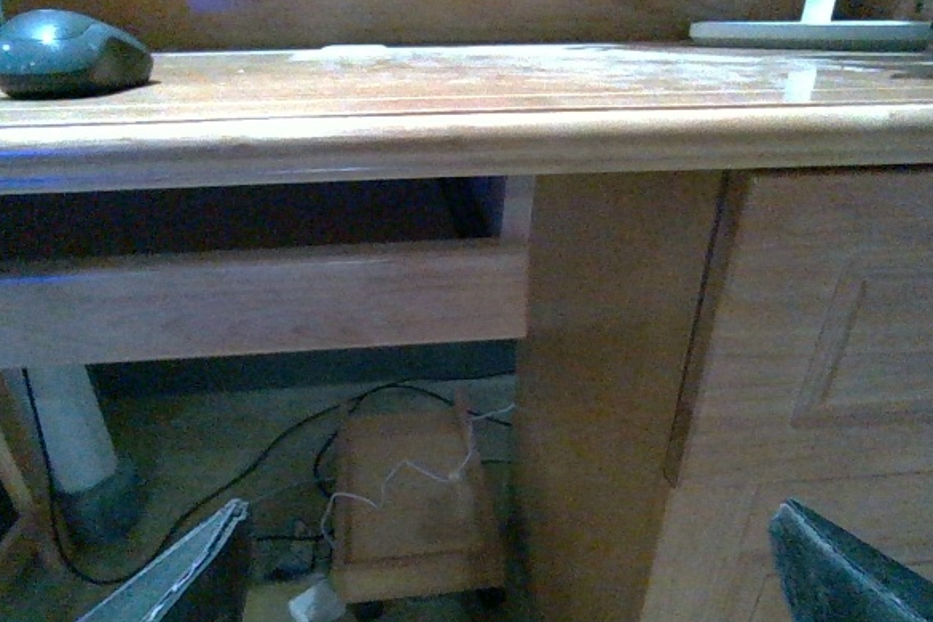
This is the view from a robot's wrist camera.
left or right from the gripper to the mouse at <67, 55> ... Left.
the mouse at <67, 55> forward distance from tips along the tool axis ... 290 millimeters.
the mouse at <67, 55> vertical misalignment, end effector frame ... 53 millimeters up.
